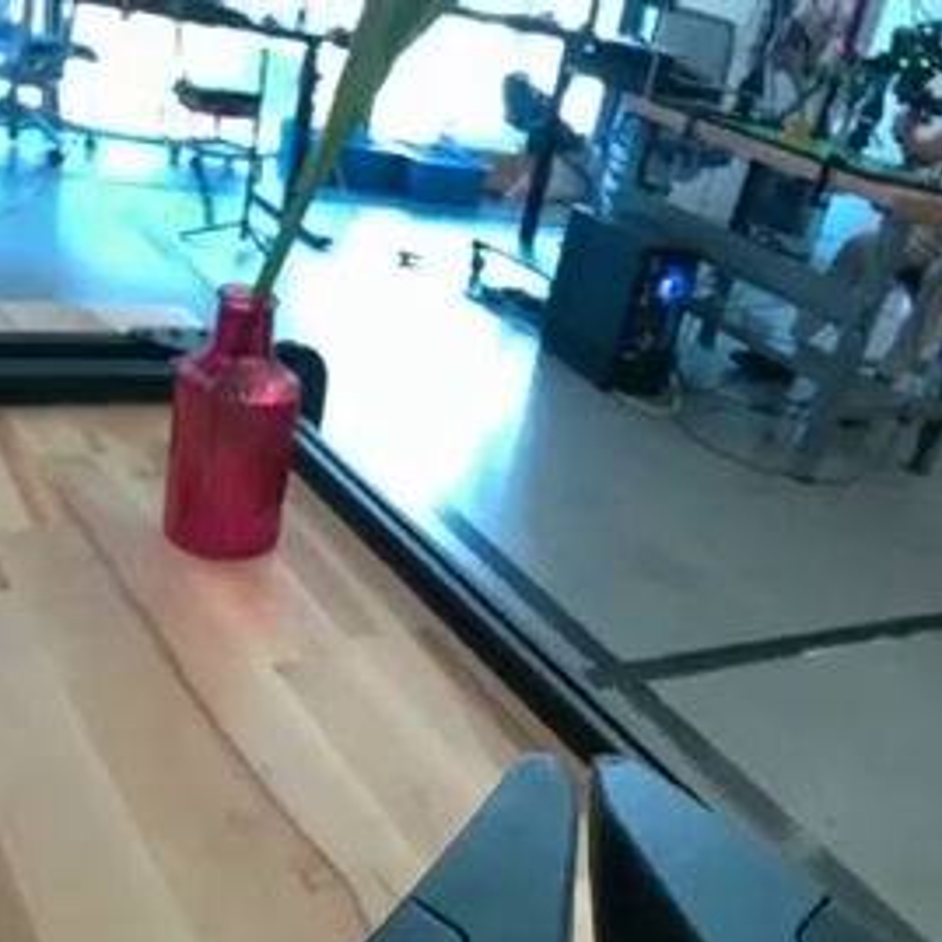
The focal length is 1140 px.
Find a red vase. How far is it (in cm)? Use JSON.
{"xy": [232, 383], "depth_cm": 53.6}
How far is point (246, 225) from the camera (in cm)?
435.5
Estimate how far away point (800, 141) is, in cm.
330.7
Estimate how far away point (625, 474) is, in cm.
307.3
